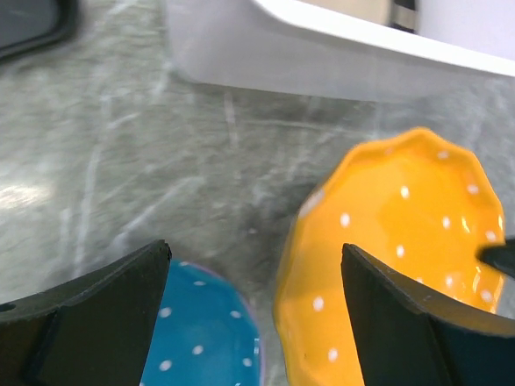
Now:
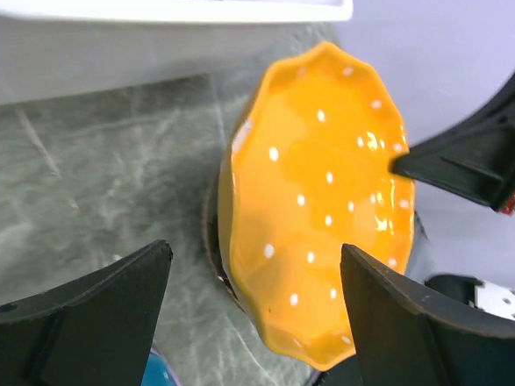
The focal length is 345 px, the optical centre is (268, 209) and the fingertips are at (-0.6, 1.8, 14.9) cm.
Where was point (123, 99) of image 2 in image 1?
[301, 105]
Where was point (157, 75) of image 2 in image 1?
[333, 92]
